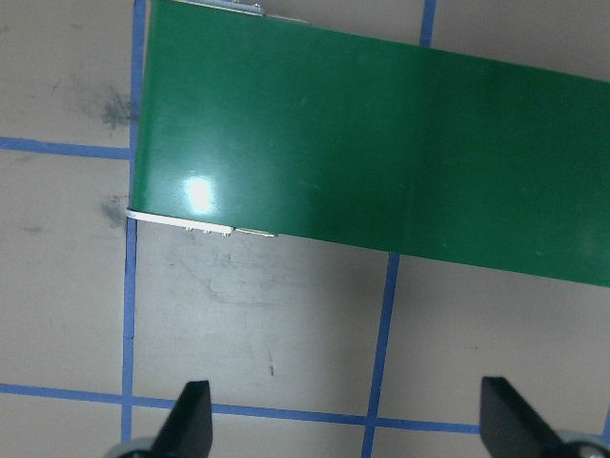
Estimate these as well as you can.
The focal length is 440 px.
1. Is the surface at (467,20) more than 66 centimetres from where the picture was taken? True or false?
False
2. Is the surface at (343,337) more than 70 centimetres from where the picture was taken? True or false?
False
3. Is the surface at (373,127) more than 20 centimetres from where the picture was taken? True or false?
True
